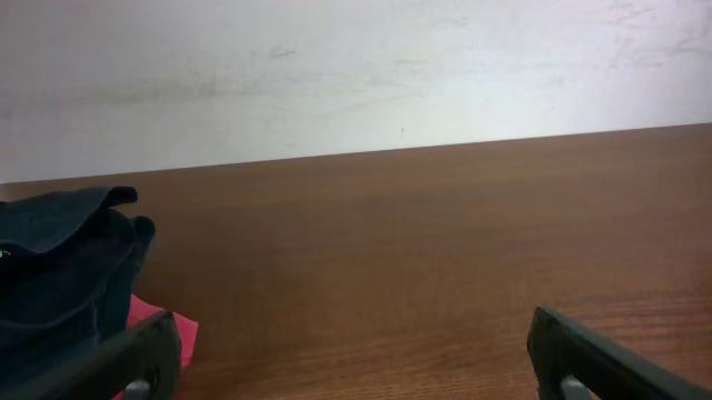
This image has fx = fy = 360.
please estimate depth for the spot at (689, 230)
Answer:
Its depth is about 15.6 inches.
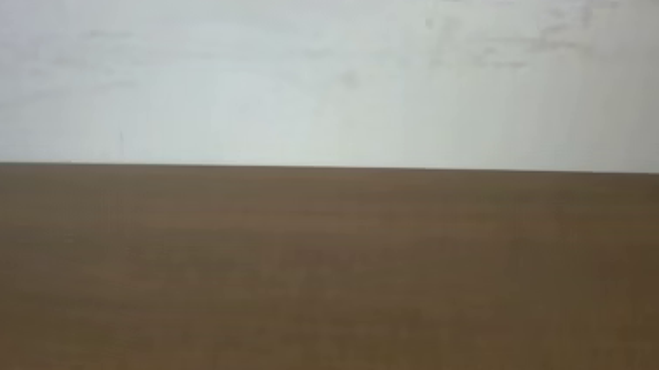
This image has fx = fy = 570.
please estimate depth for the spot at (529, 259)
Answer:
Its depth is about 17.8 inches.
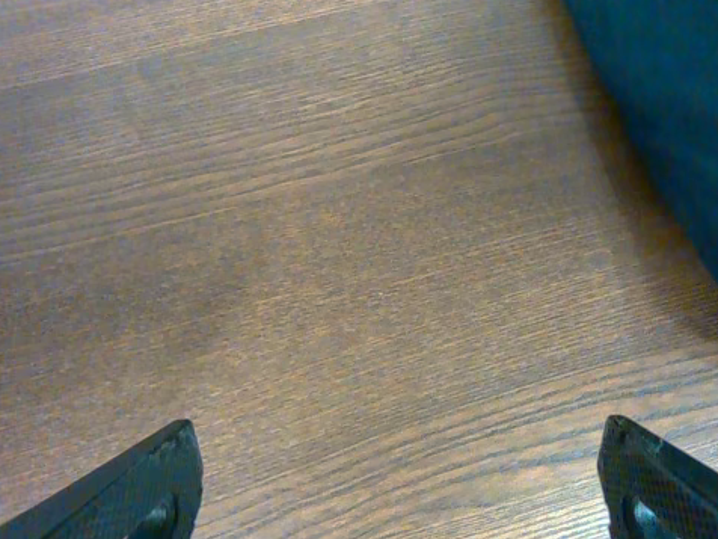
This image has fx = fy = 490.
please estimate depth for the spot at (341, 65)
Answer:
Its depth is about 11.0 inches.
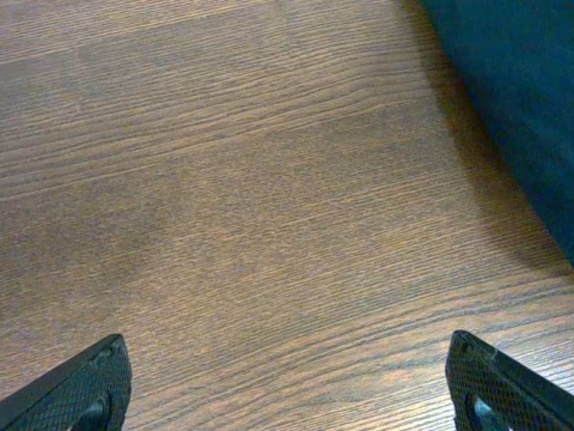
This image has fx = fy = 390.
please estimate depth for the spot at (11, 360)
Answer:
Its depth is about 8.8 inches.
